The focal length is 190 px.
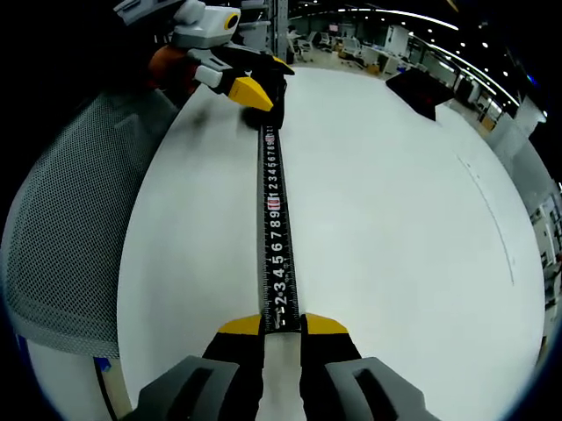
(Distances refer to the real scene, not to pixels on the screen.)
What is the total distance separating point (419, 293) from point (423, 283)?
0.01 meters

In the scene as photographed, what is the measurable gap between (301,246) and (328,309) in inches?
2.19

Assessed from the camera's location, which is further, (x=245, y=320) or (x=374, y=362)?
(x=245, y=320)

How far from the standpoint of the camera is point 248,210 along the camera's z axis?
0.17m

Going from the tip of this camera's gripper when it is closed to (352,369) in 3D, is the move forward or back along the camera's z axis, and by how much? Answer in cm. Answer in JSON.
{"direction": "back", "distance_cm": 7.8}

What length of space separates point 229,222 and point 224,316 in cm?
8.1

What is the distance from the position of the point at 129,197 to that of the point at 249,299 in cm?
21.1

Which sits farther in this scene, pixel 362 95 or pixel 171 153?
pixel 362 95

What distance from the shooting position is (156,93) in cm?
23.4

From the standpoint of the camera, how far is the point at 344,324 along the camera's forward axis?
0.12 meters

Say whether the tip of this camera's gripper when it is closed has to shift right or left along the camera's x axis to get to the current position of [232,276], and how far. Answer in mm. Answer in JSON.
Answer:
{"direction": "left", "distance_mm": 44}

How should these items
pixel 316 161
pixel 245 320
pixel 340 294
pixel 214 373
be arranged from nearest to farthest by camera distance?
pixel 214 373 → pixel 245 320 → pixel 340 294 → pixel 316 161

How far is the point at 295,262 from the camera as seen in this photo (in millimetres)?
146

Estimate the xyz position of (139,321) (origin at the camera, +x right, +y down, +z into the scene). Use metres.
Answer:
(-0.130, 0.090, 0.113)

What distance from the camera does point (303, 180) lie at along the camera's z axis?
187mm

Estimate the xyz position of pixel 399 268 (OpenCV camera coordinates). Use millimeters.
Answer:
(106, 43, 143)

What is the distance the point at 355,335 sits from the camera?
118 mm

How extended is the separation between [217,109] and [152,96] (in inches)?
5.65

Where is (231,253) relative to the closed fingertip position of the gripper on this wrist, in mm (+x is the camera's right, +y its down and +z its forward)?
(-47, -36, 23)

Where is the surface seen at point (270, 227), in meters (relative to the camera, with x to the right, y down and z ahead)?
(-0.010, 0.004, 0.145)

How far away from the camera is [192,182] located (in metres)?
0.18

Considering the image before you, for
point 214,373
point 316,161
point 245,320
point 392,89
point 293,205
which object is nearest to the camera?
point 214,373

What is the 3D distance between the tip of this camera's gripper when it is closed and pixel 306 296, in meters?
0.02

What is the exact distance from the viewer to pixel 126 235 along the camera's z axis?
15.2 centimetres

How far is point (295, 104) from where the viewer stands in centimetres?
26.8

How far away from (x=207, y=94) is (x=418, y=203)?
44.3cm

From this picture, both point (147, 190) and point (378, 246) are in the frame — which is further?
point (147, 190)
